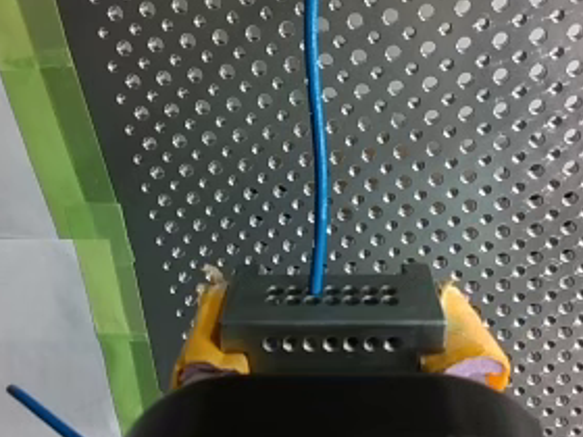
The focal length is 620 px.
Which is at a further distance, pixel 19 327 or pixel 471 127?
pixel 19 327

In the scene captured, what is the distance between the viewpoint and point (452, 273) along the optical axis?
1.375ft

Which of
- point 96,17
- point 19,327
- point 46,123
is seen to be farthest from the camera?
point 19,327

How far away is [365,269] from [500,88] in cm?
14.6

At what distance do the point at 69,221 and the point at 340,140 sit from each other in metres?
0.199

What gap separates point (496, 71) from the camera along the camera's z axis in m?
0.358

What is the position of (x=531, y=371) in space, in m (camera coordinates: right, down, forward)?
(0.172, 0.109, 0.440)

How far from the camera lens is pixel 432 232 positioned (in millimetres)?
406

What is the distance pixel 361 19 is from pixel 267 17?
2.12 inches

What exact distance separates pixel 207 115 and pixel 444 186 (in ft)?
0.509

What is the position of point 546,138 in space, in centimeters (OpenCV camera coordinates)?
(15.2, -4.8, 36.8)

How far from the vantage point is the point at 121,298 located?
46.6cm

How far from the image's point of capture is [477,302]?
423mm

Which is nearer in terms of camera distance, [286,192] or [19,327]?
[286,192]

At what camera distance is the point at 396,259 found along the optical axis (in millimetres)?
418

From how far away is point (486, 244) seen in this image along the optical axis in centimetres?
40.7

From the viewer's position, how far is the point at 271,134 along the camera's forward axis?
39.8 centimetres
